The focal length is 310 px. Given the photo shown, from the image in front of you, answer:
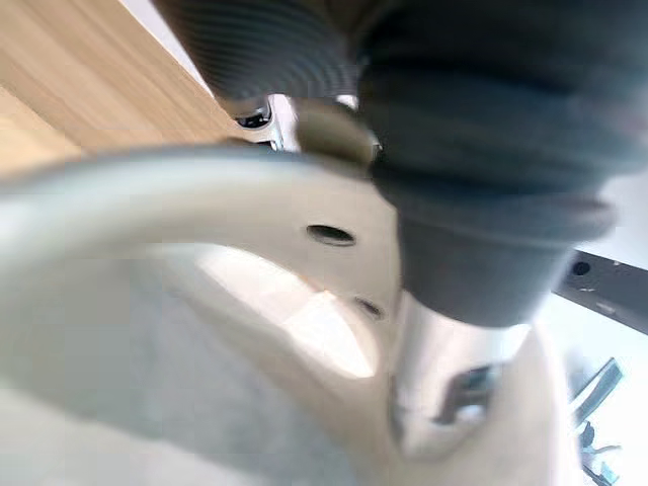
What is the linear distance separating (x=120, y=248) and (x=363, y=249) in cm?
7.9

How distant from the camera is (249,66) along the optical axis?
0.202ft

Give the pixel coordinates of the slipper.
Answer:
(303,323)

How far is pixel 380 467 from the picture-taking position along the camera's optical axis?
126 mm

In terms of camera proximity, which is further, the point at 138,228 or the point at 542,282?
the point at 138,228

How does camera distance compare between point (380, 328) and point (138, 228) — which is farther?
point (380, 328)

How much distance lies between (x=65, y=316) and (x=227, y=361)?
58mm

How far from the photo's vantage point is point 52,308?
8.5cm

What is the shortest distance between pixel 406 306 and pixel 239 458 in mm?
86

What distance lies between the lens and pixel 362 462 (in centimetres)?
12.8

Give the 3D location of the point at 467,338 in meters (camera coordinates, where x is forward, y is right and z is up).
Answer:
(0.063, 0.028, -0.018)

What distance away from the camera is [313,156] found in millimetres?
72

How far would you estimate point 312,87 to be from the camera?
0.203 feet

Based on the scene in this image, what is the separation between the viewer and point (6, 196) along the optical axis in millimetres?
65

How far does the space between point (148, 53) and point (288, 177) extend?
0.408 feet

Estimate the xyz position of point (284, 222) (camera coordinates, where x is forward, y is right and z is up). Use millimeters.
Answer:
(96, -15, 9)

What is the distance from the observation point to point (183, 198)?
0.082m

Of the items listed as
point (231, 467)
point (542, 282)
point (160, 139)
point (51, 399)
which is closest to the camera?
point (542, 282)
